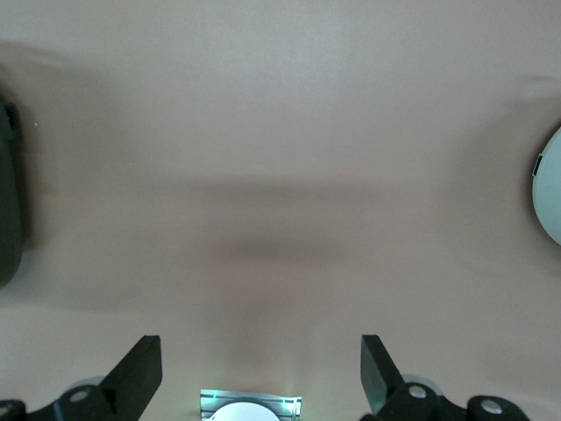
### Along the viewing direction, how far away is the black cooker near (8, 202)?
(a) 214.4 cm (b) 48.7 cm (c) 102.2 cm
b

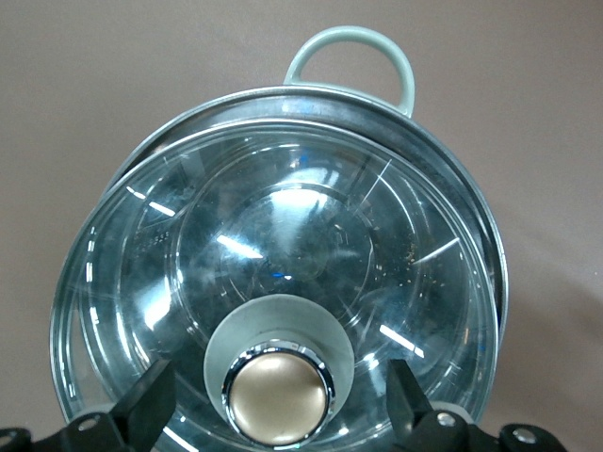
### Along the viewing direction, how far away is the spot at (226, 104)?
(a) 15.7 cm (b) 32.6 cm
a

